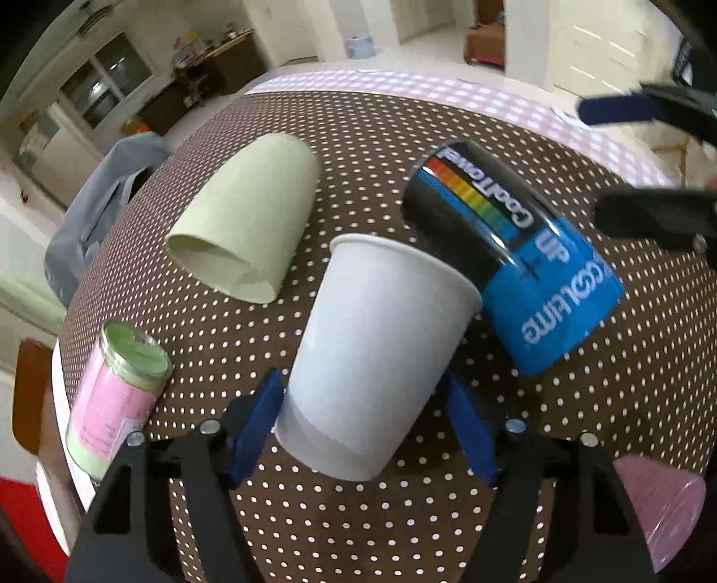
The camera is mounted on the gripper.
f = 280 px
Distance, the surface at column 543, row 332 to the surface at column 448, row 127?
21.6 cm
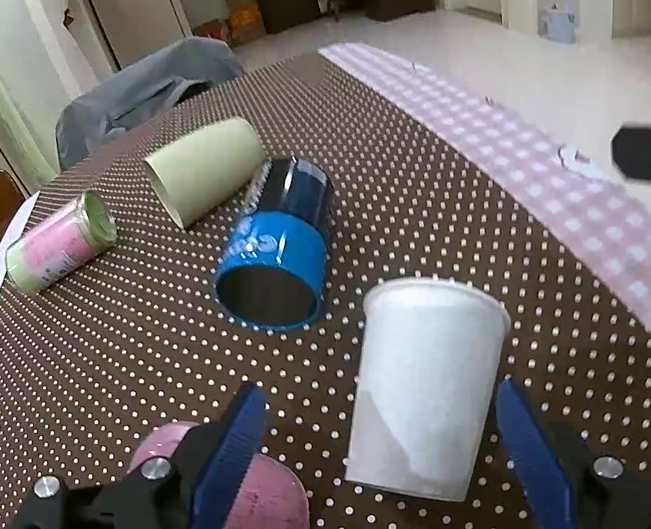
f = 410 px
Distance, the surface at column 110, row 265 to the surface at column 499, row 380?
37.2 cm
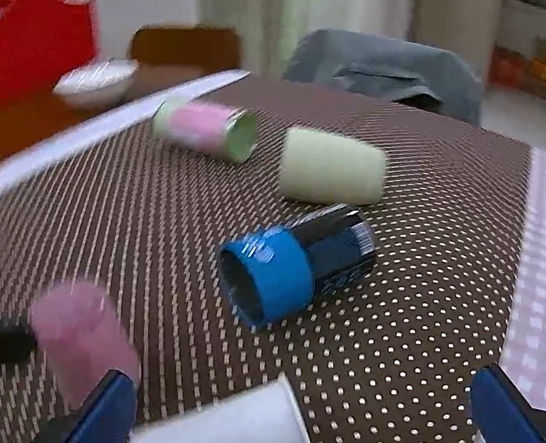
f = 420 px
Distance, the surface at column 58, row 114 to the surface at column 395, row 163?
63.4 cm
